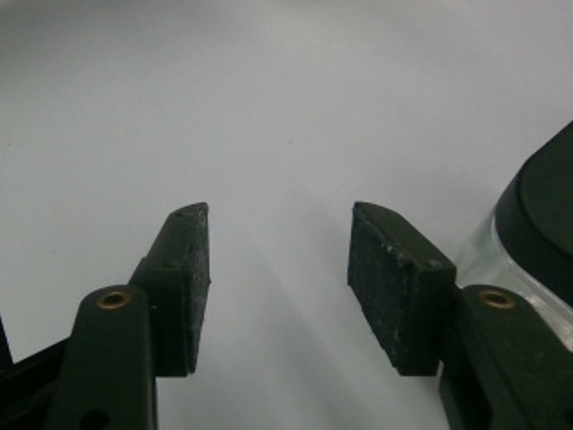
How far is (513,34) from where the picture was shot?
0.233m

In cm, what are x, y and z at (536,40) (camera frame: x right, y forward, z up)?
(13.8, 22.9, 9.7)

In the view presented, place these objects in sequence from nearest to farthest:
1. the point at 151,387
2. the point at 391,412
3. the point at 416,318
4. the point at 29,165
the point at 151,387 → the point at 416,318 → the point at 391,412 → the point at 29,165

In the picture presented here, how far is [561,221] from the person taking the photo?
0.290ft

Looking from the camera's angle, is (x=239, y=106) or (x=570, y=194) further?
(x=239, y=106)

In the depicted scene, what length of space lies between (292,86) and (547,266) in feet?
0.572

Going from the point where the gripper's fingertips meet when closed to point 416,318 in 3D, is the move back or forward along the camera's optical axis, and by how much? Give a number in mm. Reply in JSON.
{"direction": "back", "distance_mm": 36}

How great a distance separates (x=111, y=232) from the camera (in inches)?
7.74

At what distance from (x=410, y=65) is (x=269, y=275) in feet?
0.485

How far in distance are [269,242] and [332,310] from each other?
0.043m

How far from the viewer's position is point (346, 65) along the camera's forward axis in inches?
9.28

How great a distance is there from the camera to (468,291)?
0.241ft

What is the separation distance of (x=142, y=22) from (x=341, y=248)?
0.230 m

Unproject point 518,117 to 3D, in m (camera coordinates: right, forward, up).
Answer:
(0.115, 0.204, 0.049)

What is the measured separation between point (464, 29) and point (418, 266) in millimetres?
218

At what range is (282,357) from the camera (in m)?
0.159

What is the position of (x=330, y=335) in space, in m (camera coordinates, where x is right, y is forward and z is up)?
(0.017, 0.161, -0.049)

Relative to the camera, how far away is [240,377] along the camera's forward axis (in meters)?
0.157

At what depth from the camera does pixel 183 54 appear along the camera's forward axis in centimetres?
25.7

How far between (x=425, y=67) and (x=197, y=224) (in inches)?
7.39

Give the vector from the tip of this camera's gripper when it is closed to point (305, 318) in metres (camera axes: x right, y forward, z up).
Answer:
(0.009, 0.053, -0.037)

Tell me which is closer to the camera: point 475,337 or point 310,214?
point 475,337

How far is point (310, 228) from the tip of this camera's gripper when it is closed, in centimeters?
7.4

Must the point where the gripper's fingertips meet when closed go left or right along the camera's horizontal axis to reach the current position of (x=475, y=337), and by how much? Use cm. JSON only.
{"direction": "right", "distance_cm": 3.2}

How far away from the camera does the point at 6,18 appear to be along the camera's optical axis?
30.5 cm

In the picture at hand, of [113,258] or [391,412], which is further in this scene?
[113,258]

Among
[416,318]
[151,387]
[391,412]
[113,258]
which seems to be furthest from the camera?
[113,258]
